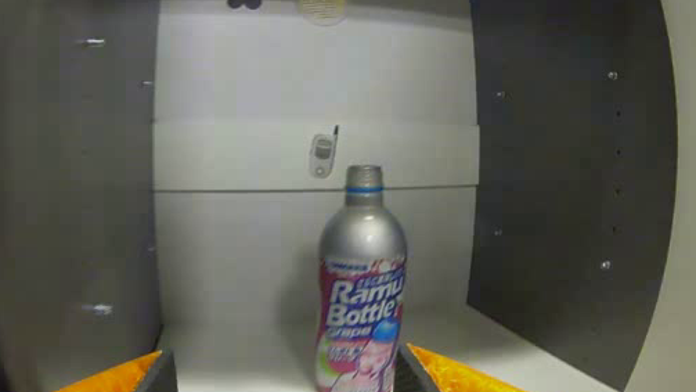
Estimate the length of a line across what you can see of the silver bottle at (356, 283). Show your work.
Physical span ≈ 5.3 cm
Edges: (319, 282), (404, 286)
Span in pixels = √((404 - 319)² + (286 - 282)²) = 85 px
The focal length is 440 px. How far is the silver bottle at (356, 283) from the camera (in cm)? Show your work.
Depth = focal length × physical span / span in pixels = 440 × 5.3 / 85 = 27.4 cm
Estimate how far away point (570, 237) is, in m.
0.301
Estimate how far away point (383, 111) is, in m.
0.428
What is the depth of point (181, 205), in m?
0.391
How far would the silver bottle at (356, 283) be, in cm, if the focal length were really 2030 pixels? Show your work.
Depth = focal length × physical span / span in pixels = 2030 × 5.3 / 85 = 126.6 cm
